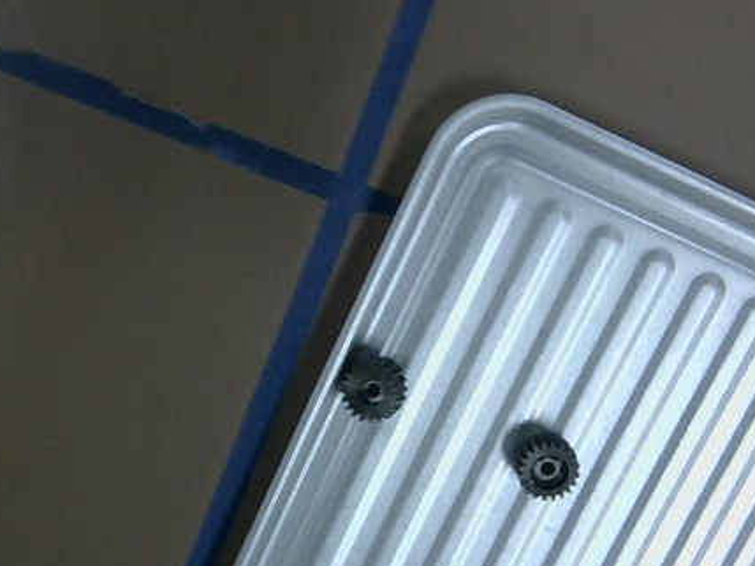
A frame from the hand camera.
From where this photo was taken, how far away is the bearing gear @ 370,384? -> 28.0 cm.
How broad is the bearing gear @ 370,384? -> 2.4 cm.
